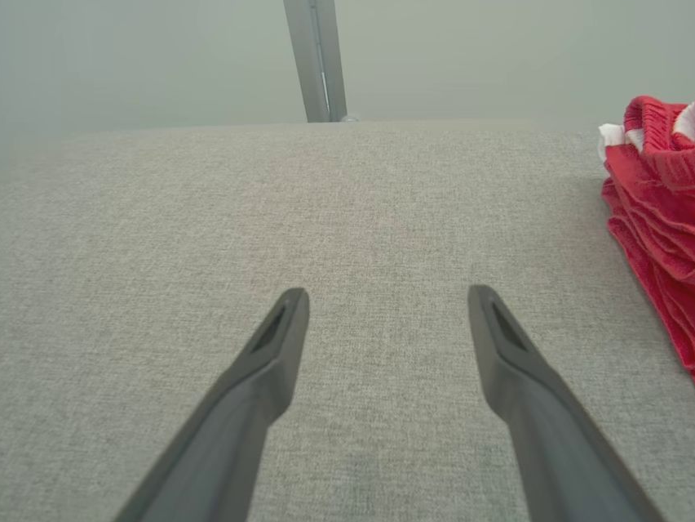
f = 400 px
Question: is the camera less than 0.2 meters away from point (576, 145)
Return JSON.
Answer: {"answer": false}

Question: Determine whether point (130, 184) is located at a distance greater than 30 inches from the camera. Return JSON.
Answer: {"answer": false}

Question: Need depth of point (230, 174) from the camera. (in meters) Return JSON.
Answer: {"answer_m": 0.308}

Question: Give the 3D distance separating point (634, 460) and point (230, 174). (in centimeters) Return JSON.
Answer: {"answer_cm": 29.2}

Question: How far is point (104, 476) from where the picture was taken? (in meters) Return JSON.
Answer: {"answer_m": 0.157}

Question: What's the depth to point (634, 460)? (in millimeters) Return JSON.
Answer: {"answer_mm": 138}

